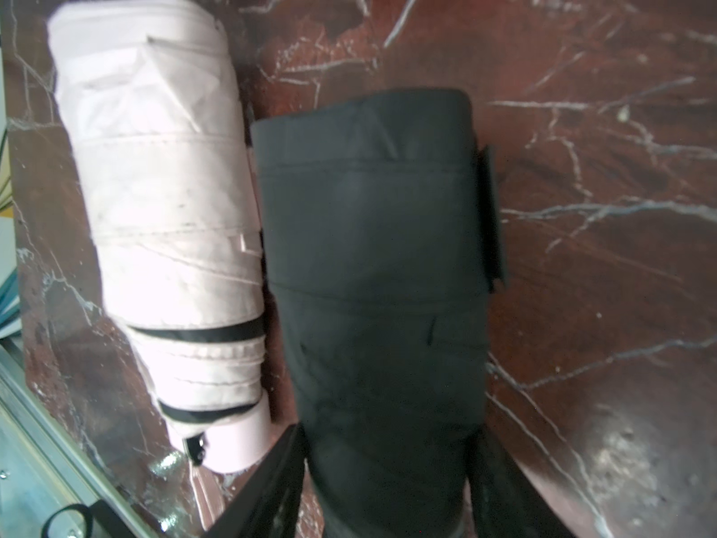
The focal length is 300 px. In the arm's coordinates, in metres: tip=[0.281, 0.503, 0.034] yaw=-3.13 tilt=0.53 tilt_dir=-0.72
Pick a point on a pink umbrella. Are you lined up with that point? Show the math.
Pink umbrella: pixel (161, 209)
Where the gripper would land: (407, 404)
Error right in the image ≈ -0.068 m
Error up in the image ≈ 0.067 m
Image right, in the arm's axes = (cos(yaw), sin(yaw)) = (cos(-3.13), sin(-3.13)) = (-1.000, -0.012)
Image up, in the arm's axes = (-sin(yaw), cos(yaw)) = (0.012, -1.000)
Move = error right * image right + error up * image up = -0.068 * (-1.000, -0.012) + 0.067 * (0.012, -1.000) = (0.069, -0.066) m
New position = tip + move = (0.281, 0.503) + (0.069, -0.066) = (0.350, 0.437) m
Length of the move = sqrt(0.069^2 + (-0.066)^2) = 0.095 m
Lined up (within 0.02 m)? 0.095 >= 0.02, so no
